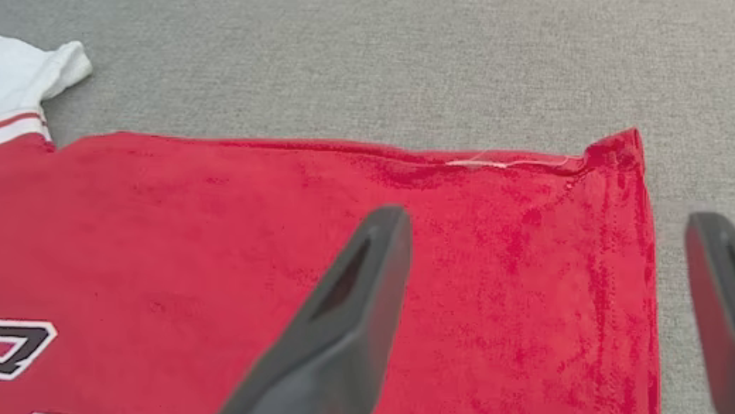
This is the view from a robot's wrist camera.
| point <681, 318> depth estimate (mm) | 245 |
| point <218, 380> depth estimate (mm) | 268 |
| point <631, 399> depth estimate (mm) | 227 |
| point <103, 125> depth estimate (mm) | 370 |
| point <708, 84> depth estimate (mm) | 318 |
